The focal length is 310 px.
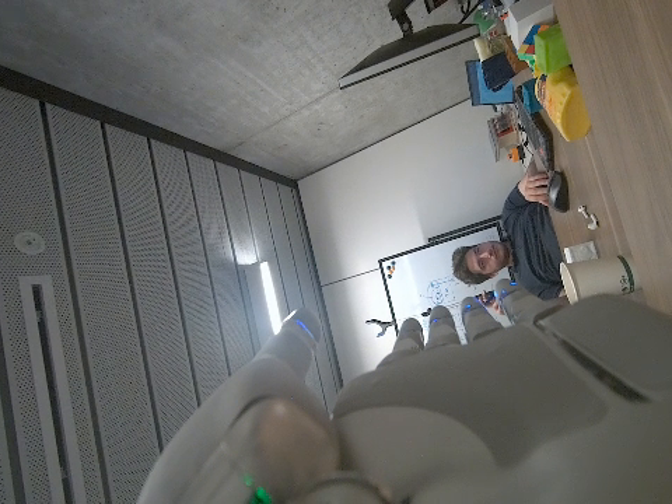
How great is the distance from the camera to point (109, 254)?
1351 millimetres

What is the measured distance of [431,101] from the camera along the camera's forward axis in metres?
2.094

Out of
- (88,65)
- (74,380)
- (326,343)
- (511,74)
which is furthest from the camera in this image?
(326,343)

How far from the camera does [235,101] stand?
1665 mm

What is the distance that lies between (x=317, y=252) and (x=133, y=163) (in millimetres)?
1391

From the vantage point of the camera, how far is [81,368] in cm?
116.6

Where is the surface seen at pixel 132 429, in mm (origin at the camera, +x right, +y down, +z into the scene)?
(-772, 627, 1234)

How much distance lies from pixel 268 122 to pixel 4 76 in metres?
1.019

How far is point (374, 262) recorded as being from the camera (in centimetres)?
241.3

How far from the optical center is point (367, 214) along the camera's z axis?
246.0 cm

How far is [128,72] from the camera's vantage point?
1.360 m

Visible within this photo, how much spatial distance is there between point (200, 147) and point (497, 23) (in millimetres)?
1616

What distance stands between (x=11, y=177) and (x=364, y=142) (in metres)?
1.884

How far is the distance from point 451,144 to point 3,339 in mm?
2396

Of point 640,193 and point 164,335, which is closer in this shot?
point 640,193

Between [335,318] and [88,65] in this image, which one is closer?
[88,65]

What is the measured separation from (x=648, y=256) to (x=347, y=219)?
2.220m

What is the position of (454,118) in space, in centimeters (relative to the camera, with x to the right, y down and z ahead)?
(86.2, -88.2, 221.4)

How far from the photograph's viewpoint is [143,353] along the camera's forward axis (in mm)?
1348

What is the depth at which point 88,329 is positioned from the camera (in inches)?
47.87

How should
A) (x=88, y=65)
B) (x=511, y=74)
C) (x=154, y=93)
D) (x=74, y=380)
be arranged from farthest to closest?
1. (x=154, y=93)
2. (x=88, y=65)
3. (x=74, y=380)
4. (x=511, y=74)

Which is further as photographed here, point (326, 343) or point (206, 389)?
point (326, 343)

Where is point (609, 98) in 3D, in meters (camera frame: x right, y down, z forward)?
(0.323, -0.166, 0.346)
